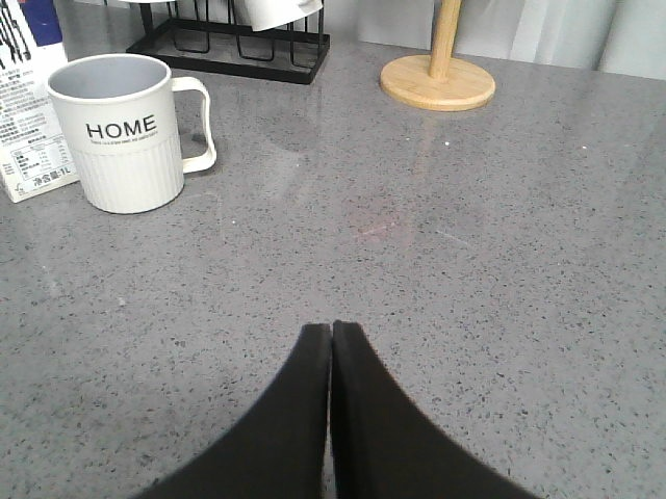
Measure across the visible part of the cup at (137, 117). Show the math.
Physical span ≈ 12.1 cm
Edges: (114, 54), (167, 201)
Apparent span = √((167 - 114)² + (201 - 54)²) = 156 px
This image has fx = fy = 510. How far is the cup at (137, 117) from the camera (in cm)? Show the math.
Distance = focal length · physical span / apparent span = 510 · 12.1 / 156 = 39.6 cm
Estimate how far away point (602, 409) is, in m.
0.28
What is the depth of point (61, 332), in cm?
30.9
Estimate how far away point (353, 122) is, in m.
0.54
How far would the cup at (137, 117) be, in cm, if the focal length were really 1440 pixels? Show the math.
Distance = focal length · physical span / apparent span = 1440 · 12.1 / 156 = 111.7 cm
